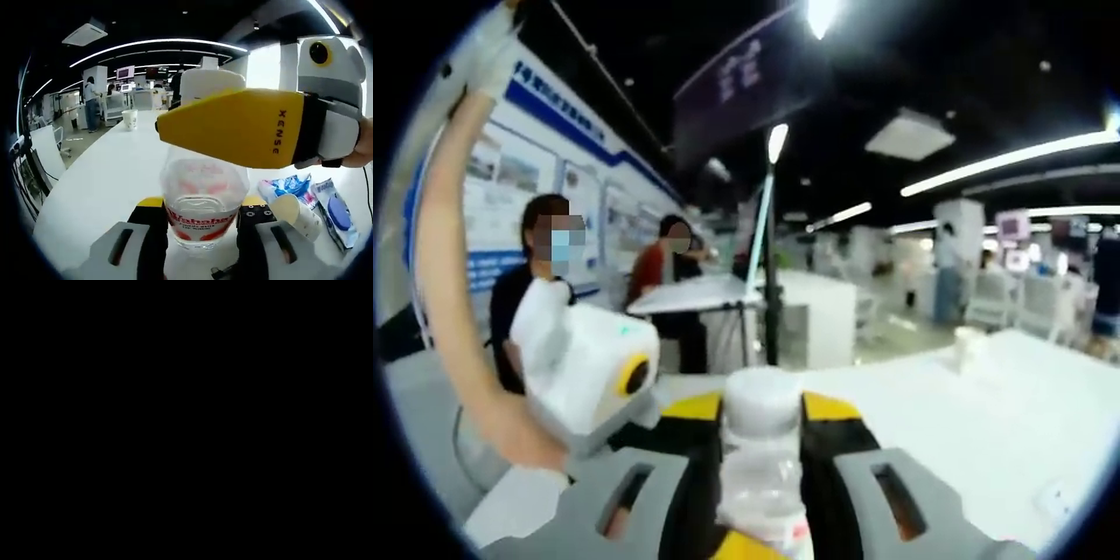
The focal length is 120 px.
point [189, 41] z-depth: 2.95 m.
point [122, 53] z-depth: 3.26 m.
point [230, 52] z-depth: 3.99 m.
point [113, 191] z-depth: 0.18 m.
